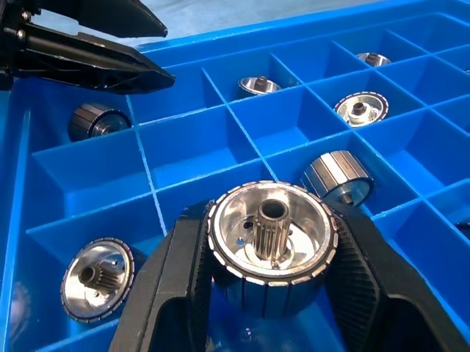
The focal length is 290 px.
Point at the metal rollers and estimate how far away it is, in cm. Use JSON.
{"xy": [272, 246], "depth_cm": 7.8}
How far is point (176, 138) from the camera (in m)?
0.171
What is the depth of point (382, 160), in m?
0.143
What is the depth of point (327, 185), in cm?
14.1
